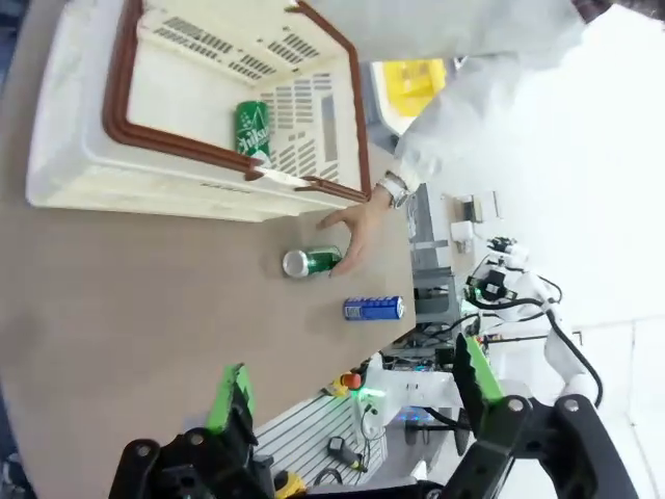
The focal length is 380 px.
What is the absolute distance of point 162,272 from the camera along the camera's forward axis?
1.448 feet

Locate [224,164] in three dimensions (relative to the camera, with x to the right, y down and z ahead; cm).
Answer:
(-8.4, -7.0, 27.8)

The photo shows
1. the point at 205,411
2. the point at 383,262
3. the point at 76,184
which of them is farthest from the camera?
the point at 383,262

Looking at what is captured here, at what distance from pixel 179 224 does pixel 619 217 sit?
4.377m

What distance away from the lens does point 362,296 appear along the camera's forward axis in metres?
0.834

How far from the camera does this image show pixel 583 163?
343.5cm

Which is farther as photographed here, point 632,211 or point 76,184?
point 632,211

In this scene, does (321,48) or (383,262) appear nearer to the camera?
(321,48)

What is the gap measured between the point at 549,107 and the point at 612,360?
3.010 metres

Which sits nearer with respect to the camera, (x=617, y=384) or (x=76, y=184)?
(x=76, y=184)

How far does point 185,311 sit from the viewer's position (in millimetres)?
466

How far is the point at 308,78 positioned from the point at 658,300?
178.54 inches

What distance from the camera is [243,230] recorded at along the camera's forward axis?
22.77 inches

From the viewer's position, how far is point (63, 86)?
0.258 metres

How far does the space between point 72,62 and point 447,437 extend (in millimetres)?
4989

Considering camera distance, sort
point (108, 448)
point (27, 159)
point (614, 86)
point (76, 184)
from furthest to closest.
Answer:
1. point (614, 86)
2. point (108, 448)
3. point (27, 159)
4. point (76, 184)

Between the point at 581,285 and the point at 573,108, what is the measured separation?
1997 millimetres

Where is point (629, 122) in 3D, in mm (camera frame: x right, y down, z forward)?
(3276, -1476, 3053)

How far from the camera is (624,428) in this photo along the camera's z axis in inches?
128.07

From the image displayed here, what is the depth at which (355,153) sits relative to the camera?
513 mm

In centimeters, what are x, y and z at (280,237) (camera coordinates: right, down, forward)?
(-9.5, -3.1, 66.0)

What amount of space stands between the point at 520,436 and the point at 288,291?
584 mm

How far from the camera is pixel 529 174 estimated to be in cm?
378.8
